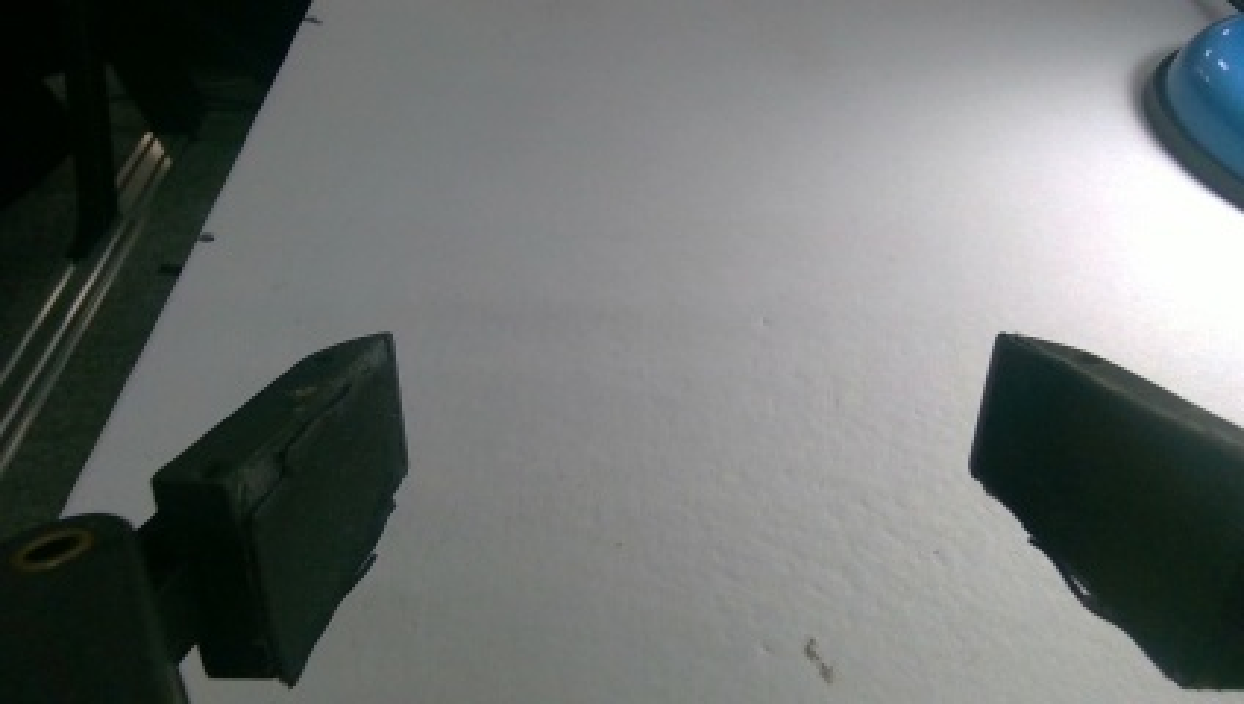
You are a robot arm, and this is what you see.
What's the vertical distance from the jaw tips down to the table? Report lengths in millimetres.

45

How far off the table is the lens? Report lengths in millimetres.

135

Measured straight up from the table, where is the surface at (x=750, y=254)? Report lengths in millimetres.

0

